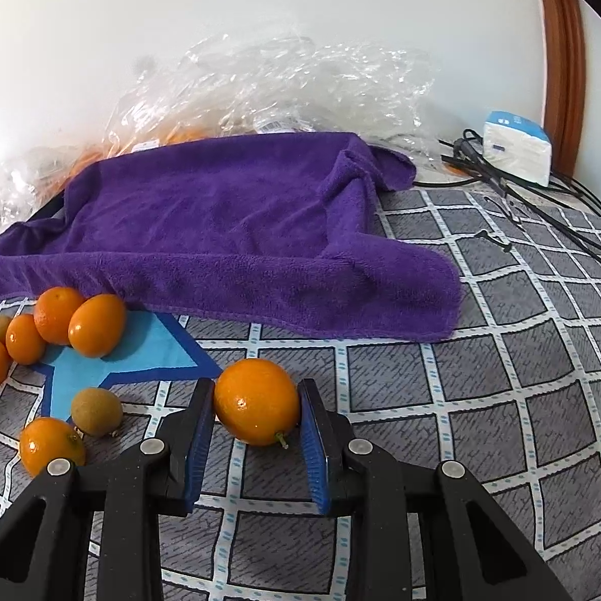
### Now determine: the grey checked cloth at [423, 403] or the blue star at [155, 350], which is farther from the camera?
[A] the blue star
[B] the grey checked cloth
[A] the blue star

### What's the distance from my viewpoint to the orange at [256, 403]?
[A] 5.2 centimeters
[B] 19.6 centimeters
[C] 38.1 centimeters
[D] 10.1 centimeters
[D] 10.1 centimeters

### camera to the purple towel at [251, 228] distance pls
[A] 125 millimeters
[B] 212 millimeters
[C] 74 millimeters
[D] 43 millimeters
[B] 212 millimeters

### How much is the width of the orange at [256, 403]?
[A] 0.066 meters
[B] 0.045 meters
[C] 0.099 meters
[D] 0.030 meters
[D] 0.030 meters

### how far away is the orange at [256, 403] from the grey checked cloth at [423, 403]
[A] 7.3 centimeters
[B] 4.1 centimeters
[A] 7.3 centimeters

